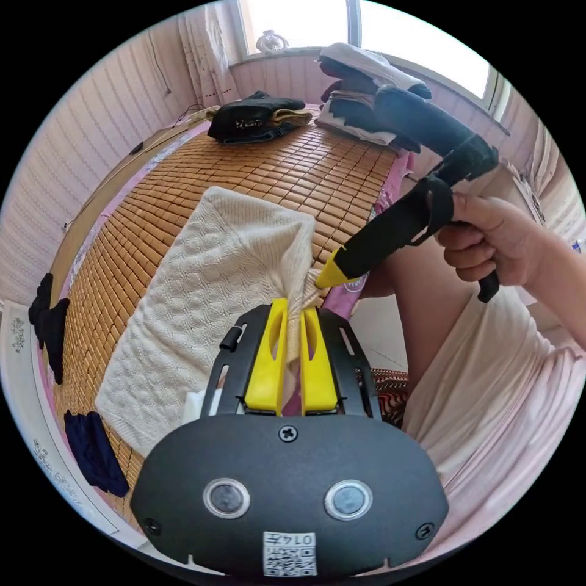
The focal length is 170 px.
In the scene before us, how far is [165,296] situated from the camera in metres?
0.25

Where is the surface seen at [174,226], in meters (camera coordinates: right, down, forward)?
(-0.301, -0.181, 0.343)

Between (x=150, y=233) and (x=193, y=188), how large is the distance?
176mm

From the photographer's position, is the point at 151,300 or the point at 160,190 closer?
the point at 151,300

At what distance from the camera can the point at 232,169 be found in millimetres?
395

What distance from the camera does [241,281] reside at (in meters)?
0.26

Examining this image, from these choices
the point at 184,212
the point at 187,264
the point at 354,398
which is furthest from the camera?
the point at 184,212

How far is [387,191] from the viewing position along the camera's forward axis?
13.23 inches

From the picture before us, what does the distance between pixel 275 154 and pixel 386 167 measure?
0.33 m

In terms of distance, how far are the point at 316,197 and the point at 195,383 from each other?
1.403 feet

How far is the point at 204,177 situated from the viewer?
39.8cm

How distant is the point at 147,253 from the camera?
328mm

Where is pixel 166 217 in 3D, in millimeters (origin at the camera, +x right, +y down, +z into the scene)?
(-350, -221, 359)

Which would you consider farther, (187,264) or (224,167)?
(224,167)

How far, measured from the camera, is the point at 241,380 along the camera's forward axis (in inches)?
2.59

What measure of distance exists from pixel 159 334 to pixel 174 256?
141 millimetres

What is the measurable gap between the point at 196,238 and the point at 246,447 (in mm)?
305

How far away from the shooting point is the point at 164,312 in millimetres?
249

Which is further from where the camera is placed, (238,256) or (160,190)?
(160,190)

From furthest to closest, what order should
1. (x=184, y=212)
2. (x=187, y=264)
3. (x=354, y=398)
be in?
(x=184, y=212)
(x=187, y=264)
(x=354, y=398)

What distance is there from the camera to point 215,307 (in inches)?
10.08

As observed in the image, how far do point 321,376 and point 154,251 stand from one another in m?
0.46

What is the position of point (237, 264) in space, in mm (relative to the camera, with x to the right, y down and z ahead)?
(-93, -55, 261)
